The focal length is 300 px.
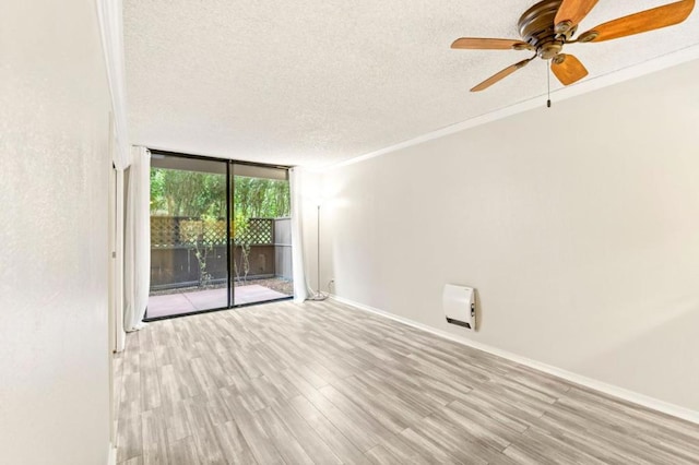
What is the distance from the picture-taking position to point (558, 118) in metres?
2.72

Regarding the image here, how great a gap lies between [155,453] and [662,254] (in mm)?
3722

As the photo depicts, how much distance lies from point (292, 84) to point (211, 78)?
614 millimetres

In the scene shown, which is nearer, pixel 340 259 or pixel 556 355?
pixel 556 355

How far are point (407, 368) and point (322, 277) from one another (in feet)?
10.6

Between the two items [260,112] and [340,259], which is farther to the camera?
[340,259]

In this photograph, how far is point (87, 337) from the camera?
100 cm

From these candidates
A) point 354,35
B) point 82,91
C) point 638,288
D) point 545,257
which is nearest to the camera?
point 82,91

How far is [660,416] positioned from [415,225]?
2.69 m

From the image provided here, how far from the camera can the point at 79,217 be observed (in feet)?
2.81

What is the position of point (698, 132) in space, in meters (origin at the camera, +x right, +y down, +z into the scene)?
(2.42, -0.69, 2.08)

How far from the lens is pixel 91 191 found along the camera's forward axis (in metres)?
1.11

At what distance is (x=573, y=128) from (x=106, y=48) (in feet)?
11.5

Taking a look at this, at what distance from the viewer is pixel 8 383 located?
0.35 meters

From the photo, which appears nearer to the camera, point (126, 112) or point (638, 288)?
point (638, 288)

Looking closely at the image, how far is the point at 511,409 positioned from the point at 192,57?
3.40 meters

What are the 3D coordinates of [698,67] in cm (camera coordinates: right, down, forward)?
(243, -115, 208)

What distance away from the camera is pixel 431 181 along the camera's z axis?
3.79 meters

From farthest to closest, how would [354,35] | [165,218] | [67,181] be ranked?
1. [165,218]
2. [354,35]
3. [67,181]

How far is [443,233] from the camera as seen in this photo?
144 inches

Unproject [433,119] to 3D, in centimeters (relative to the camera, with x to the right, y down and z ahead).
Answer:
(93, -125, 332)

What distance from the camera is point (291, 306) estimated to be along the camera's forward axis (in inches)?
202

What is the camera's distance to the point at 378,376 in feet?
9.00
